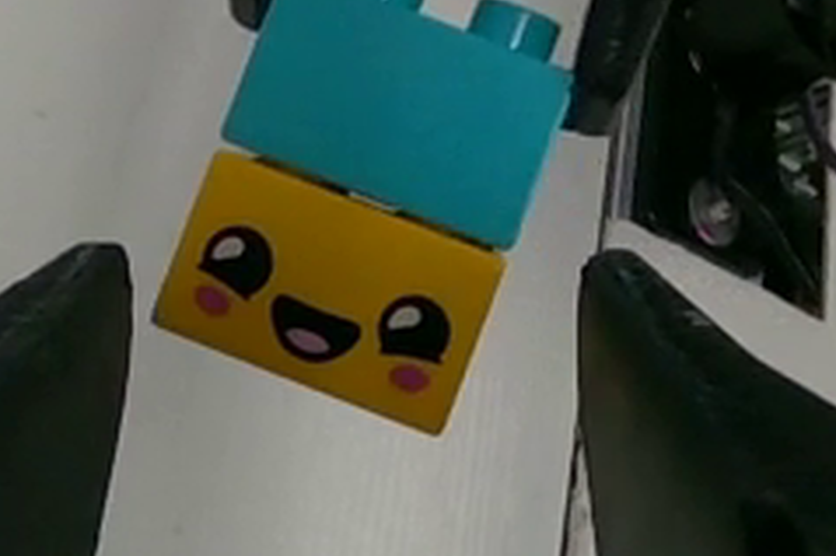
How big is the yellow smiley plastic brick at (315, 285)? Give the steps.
True span ≈ 3.1 cm
Edge pixels: (182, 232), (474, 349)
Span in the image = √((474 - 182)² + (349 - 232)²) = 315 px
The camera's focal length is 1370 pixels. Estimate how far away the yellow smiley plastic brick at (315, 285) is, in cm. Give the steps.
Distance from the camera = focal length · true span / span in the image = 1370 · 3.1 / 315 = 13.5 cm
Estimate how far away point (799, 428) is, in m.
0.094
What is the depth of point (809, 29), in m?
0.533
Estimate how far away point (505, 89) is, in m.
0.133
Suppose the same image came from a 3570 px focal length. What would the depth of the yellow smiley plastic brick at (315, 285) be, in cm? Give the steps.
Distance from the camera = focal length · true span / span in the image = 3570 · 3.1 / 315 = 35.1 cm
